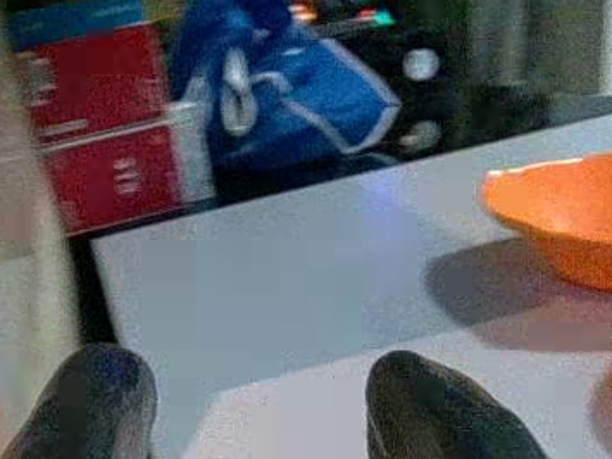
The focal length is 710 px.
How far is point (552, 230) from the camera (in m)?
0.42
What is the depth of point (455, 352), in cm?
42.5
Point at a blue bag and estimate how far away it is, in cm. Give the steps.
Pixel: (287, 99)
Edge pixels: (185, 19), (333, 154)
Apparent span = √((333 − 185)² + (154 − 19)²) = 200 px
Physical span ≈ 25.2 cm
Distance = focal length × physical span ÷ apparent span = 710 × 25.2 ÷ 200 = 89.5 cm
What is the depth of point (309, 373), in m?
0.44
